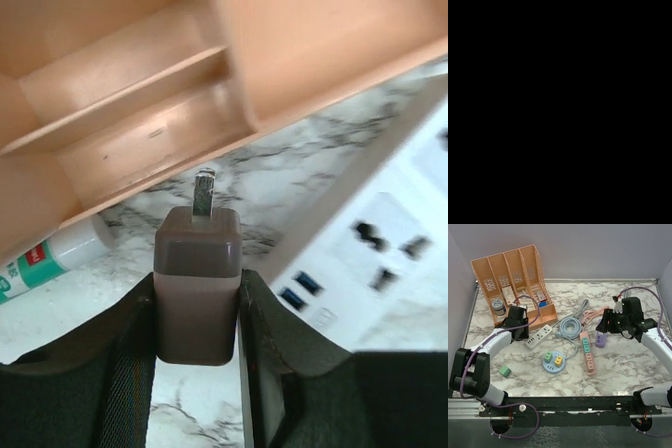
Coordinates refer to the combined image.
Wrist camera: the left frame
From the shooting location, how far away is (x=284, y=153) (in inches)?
7.36

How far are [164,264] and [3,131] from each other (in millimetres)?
72

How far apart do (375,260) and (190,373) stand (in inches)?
4.34

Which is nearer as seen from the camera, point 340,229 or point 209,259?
point 209,259

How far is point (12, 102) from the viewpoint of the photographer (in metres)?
0.150

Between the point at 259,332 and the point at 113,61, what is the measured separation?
129 mm

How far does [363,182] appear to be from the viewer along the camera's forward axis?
0.163 m

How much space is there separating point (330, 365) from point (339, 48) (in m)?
0.128

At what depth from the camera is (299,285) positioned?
169mm

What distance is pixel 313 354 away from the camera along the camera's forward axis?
7.5cm

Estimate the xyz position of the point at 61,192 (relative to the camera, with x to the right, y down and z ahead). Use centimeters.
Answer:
(-6.4, -1.2, 15.9)

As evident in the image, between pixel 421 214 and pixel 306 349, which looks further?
pixel 421 214

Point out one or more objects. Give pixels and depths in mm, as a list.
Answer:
- orange file rack (101, 112): 129 mm
- brown plug (198, 250): 117 mm
- white power strip (427, 196): 163 mm

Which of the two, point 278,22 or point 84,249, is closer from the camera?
point 278,22

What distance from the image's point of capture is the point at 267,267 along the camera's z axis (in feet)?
0.600

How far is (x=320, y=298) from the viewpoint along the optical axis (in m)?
0.170

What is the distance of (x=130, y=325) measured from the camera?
9.2 centimetres

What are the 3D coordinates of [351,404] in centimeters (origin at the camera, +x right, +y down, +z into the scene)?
(1.2, 1.7, 3.8)
